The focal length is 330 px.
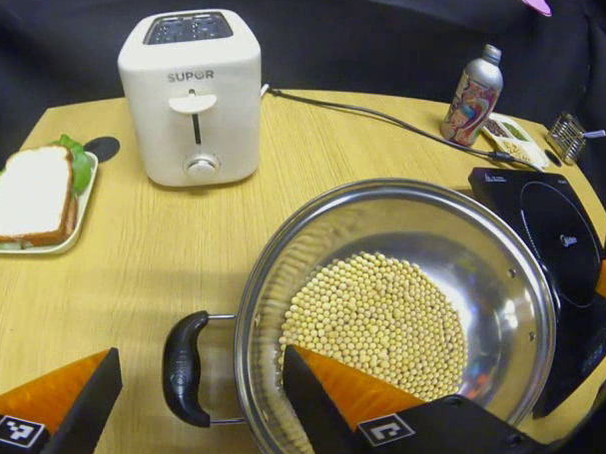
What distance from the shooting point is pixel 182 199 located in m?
0.281

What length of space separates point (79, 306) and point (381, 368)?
0.240m

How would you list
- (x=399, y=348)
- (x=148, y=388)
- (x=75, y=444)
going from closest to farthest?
1. (x=75, y=444)
2. (x=148, y=388)
3. (x=399, y=348)

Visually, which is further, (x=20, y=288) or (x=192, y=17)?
(x=192, y=17)

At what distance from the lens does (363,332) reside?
23.3cm

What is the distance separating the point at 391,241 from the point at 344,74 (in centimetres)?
38.7

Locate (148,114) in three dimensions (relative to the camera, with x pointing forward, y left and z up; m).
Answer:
(0.205, 0.111, 0.098)

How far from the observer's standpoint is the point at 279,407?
0.149m

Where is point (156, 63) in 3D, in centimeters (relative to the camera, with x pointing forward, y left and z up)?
(17.6, 9.2, 13.0)

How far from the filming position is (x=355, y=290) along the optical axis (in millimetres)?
250

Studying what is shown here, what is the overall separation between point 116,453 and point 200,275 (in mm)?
171

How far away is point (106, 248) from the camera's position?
231 mm

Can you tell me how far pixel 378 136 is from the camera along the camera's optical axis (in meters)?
0.407

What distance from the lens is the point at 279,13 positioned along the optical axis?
0.380m

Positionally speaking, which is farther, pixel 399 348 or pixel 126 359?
pixel 399 348

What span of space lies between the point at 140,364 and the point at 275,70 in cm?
49.6

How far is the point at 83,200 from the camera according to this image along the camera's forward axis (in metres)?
0.251

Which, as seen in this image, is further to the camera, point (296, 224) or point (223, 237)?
point (223, 237)

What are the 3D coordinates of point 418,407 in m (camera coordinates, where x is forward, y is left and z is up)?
(0.084, -0.043, -0.064)

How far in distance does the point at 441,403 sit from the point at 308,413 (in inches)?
2.09

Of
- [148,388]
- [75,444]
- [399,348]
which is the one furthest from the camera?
[399,348]

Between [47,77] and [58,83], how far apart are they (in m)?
0.024

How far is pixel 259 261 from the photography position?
7.17 inches
